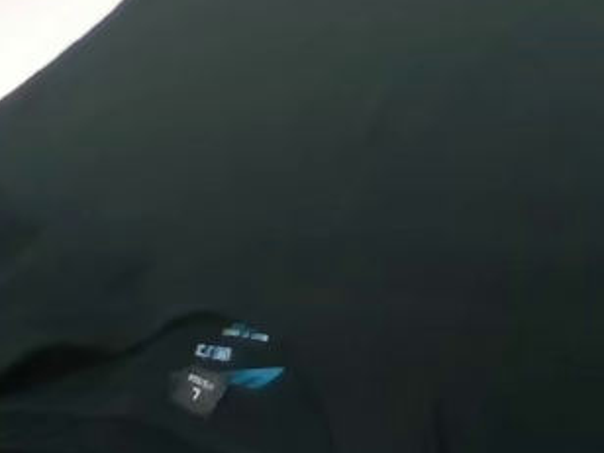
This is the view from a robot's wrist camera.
Please determine how far apart the neck label near (222, 373) and pixel (352, 18) are.
approx. 24.9 centimeters
Which is nearer to us in this shot, pixel (399, 51) or the neck label near (222, 373)?
the neck label near (222, 373)
Tell me which of pixel (332, 89) and pixel (224, 344) sits nearer to the lens.
pixel (224, 344)
Measure pixel (332, 89) to pixel (367, 361), straight line.
approx. 19.1 centimeters
Estimate how far from the lens pixel (352, 18) is.
approx. 57.5 centimeters
Are the camera and pixel (373, 391) separated by more than 50 centimeters?
no
